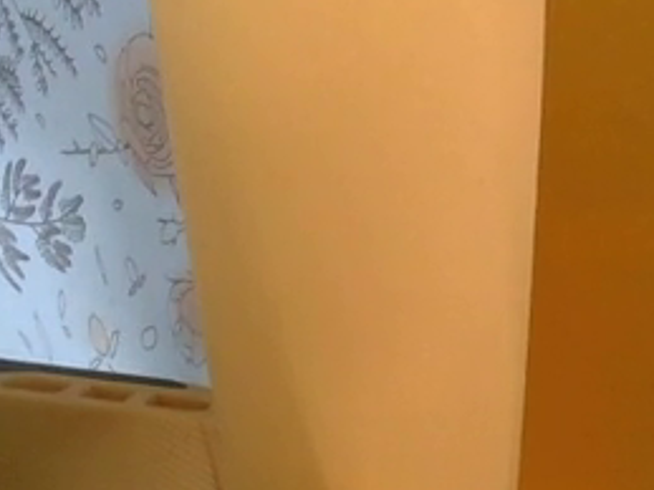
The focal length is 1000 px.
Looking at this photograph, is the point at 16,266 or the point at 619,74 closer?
the point at 619,74

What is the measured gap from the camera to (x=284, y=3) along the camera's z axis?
116 millimetres

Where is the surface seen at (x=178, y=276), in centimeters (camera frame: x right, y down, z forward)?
(-2.7, 0.6, 19.6)

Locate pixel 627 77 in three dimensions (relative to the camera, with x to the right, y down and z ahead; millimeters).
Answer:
(31, -18, 101)

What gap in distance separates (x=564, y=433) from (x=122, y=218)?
0.117m

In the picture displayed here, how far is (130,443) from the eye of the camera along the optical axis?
0.159 meters

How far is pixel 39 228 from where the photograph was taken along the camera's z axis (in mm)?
248

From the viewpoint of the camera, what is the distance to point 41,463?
163 millimetres

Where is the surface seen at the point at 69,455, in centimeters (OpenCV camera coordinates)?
(-3.9, 3.2, 16.2)

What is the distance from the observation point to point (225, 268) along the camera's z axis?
0.133 meters

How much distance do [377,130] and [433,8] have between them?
15mm

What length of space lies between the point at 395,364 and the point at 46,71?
14.0 centimetres

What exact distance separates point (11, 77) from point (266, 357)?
138 mm

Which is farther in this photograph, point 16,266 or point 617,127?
point 16,266

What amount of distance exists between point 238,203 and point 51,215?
0.122 metres

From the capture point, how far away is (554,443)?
0.121 m

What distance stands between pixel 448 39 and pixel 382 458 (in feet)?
0.155

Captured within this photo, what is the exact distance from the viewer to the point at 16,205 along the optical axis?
10.13 inches

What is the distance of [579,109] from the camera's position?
0.351 feet

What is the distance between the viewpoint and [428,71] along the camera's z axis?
10.2 cm
